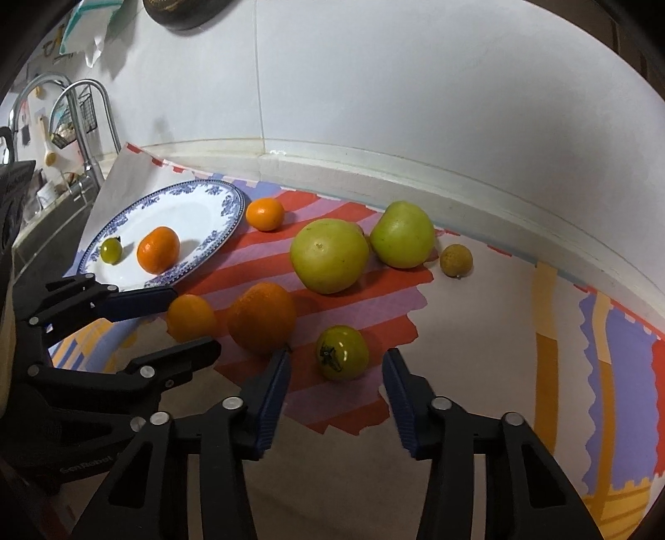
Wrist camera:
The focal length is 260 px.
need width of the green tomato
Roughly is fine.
3 centimeters
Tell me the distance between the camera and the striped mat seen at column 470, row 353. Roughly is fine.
15 centimeters
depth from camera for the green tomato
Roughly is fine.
12 centimeters
